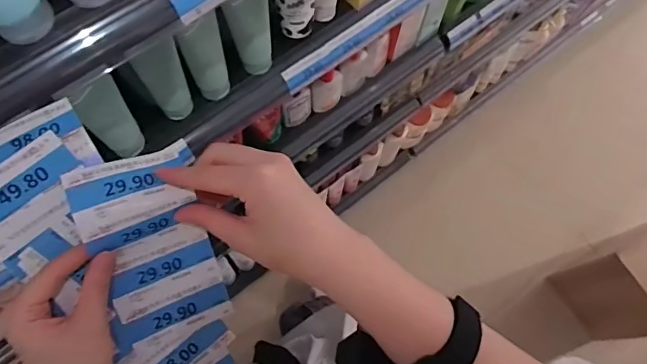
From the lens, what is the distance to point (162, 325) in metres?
0.375

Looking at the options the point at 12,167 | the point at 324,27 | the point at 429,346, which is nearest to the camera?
the point at 12,167

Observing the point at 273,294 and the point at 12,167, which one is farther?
the point at 273,294

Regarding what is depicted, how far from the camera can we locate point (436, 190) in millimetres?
1694

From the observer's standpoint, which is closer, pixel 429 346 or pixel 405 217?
pixel 429 346

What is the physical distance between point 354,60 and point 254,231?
60.7 centimetres

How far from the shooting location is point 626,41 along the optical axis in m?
1.905

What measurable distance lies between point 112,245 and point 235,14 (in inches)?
13.47

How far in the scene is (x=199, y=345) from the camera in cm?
39.2

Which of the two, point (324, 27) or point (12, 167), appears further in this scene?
point (324, 27)

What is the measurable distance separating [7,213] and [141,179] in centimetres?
8.9

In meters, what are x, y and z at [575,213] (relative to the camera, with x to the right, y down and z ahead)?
(0.821, 0.099, 1.680)

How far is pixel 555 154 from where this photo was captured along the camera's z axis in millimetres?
1709

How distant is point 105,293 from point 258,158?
14.3 centimetres

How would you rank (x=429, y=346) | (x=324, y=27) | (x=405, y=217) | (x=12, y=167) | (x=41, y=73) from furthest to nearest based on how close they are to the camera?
(x=405, y=217)
(x=324, y=27)
(x=41, y=73)
(x=429, y=346)
(x=12, y=167)

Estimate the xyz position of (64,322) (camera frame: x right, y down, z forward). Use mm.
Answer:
(-176, 95, 324)

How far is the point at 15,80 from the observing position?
38.6 centimetres

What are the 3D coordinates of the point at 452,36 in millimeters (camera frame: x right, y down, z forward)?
(262, -301, 1007)

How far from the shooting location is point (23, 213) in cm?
31.6

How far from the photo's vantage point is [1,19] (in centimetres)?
35.5

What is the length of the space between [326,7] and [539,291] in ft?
3.846

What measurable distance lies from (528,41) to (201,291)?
4.449 ft

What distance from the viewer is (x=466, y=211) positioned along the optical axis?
1702 mm
